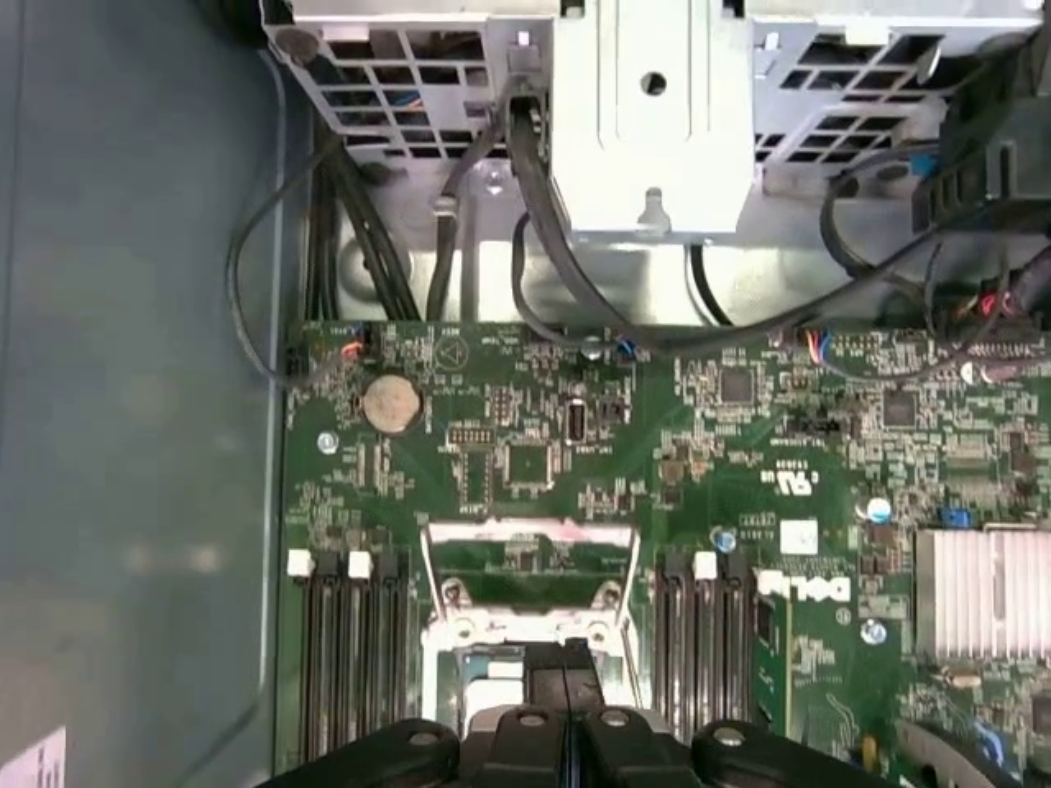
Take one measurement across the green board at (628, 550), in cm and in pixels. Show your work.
Physical span: about 22.6 cm
Endpoints: (283, 545), (918, 555)
Apparent span = sqrt((918 - 283)^2 + (555 - 545)^2) = 635 px
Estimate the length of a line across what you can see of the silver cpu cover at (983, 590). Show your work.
Physical span: about 4.3 cm
Endpoints: (983, 532), (983, 659)
Apparent span = 659 - 532 = 127 px
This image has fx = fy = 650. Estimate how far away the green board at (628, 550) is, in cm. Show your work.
Distance = focal length * physical span / apparent span = 650 * 22.6 / 635 = 23.1 cm
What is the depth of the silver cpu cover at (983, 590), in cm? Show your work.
Distance = focal length * physical span / apparent span = 650 * 4.3 / 127 = 22.0 cm
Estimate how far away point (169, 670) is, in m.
0.168
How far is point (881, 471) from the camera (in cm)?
23.0
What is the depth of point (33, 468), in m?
0.120
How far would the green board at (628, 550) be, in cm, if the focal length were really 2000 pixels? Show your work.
Distance = focal length * physical span / apparent span = 2000 * 22.6 / 635 = 71.2 cm
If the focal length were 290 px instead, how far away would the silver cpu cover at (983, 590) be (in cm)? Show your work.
Distance = focal length * physical span / apparent span = 290 * 4.3 / 127 = 9.8 cm
